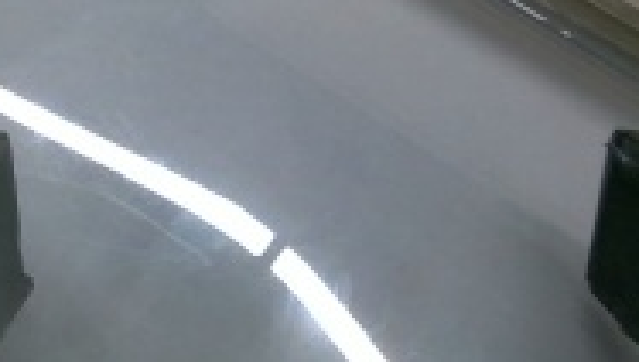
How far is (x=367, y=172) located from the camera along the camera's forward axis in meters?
0.117

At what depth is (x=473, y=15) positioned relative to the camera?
130mm

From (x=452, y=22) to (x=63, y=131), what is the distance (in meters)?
0.068

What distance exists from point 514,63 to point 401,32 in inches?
0.76

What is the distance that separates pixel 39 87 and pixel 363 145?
5.5cm

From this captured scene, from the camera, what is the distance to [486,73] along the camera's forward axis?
0.412 feet

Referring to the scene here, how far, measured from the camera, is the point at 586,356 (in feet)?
0.351

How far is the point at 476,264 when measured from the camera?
112 mm

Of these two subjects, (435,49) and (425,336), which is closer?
(425,336)

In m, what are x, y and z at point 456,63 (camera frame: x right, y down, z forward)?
(0.022, -0.020, 0.126)

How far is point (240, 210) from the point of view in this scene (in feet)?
0.372

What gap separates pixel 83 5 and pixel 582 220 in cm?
9.0

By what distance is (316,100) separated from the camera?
0.400 feet

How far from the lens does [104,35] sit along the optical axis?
4.95 inches

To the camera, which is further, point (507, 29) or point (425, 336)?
point (507, 29)

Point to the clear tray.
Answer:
(199, 29)

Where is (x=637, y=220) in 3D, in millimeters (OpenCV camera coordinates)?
(34, 4, 85)
